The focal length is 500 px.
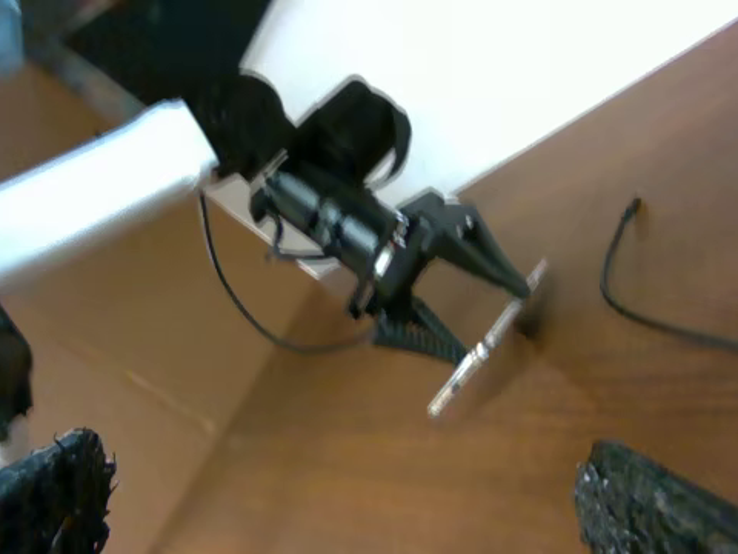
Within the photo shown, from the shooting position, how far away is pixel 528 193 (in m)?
0.586

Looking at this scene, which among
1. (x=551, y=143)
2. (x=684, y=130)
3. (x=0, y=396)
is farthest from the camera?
(x=551, y=143)

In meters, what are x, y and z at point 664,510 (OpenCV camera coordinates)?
(0.043, 0.034, 0.073)

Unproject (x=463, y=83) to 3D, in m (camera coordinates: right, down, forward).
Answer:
(0.123, -0.253, 0.656)

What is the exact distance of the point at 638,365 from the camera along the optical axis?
0.311 meters

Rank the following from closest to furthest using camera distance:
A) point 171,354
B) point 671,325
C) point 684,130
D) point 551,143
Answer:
point 671,325 → point 684,130 → point 551,143 → point 171,354

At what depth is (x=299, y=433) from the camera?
66.3 centimetres

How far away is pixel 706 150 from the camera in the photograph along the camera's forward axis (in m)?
0.391

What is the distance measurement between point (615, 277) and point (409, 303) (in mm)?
154

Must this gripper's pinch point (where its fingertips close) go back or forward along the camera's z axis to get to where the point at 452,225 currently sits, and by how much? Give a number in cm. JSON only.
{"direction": "forward", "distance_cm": 24.9}

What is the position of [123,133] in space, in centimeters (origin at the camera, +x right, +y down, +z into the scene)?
(-16.7, -9.8, 33.0)

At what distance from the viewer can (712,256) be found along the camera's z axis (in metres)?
0.321

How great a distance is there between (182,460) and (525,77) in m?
0.859

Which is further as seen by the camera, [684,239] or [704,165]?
[704,165]

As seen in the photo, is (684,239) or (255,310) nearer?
(684,239)

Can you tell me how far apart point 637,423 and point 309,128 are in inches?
11.65

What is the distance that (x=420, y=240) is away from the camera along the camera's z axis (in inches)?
13.10

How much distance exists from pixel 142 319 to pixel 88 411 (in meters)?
0.193

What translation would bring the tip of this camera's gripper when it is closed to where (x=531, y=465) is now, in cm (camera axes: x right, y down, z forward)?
(10.8, 8.7, 23.0)

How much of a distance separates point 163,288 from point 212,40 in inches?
19.30

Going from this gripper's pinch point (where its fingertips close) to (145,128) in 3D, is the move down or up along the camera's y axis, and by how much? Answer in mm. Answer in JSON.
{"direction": "up", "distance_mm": 135}

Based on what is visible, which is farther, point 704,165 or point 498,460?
point 704,165

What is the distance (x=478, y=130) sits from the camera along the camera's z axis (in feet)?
2.298

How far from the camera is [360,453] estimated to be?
503 millimetres

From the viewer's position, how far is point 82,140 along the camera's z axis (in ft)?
3.302

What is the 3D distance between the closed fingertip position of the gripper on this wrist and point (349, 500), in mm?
407

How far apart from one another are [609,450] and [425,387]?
0.408 metres
